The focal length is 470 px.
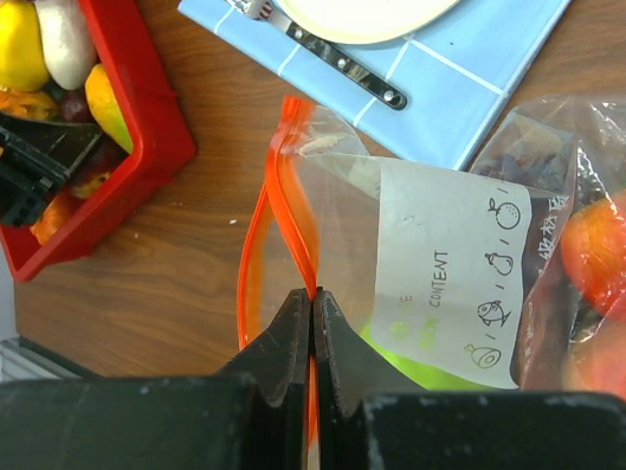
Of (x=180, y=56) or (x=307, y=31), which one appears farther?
(x=180, y=56)

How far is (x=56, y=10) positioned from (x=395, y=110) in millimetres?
347

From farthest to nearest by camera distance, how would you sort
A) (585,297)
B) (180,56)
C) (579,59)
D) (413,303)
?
1. (180,56)
2. (579,59)
3. (585,297)
4. (413,303)

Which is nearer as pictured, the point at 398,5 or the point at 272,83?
the point at 398,5

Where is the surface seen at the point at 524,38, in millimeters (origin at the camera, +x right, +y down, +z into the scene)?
(128, -118, 278)

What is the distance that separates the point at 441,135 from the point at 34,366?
0.680 metres

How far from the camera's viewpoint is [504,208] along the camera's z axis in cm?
19.3

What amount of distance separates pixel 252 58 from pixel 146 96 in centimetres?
10.2

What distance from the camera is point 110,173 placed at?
1.513ft

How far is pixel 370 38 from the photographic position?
1.080 feet

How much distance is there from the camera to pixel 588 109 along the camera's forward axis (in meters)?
0.268

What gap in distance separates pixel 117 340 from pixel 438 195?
0.499 m

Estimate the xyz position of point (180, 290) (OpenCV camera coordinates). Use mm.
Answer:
(-140, 59, 491)

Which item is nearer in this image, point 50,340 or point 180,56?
point 180,56

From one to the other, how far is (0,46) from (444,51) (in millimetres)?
415

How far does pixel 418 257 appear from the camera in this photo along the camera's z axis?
178 millimetres

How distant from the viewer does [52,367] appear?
66.1cm

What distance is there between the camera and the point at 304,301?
0.129 metres

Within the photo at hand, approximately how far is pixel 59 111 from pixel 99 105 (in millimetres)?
97

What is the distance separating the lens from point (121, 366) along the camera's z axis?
0.569 metres

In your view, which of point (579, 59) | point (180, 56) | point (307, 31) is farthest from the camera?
point (180, 56)

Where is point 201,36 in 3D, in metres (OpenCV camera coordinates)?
(-0.104, -0.186, 0.436)

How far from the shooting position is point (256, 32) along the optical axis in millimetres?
392
